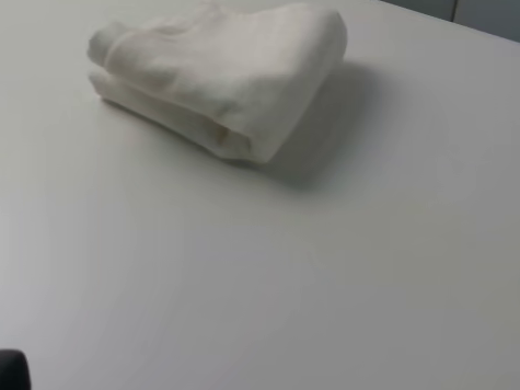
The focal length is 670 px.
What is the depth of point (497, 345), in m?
0.423
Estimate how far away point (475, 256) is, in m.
0.468
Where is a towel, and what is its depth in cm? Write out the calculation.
Position in the image: (226, 77)
Edge pixels: (90, 80), (320, 83)
Apparent span = sqrt((320 - 90)^2 + (83 - 80)^2) = 230 px
Actual span ≈ 19.3 cm
Depth = focal length * actual span / apparent span = 670 * 19.3 / 230 = 56.2 cm
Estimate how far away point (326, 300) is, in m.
0.443
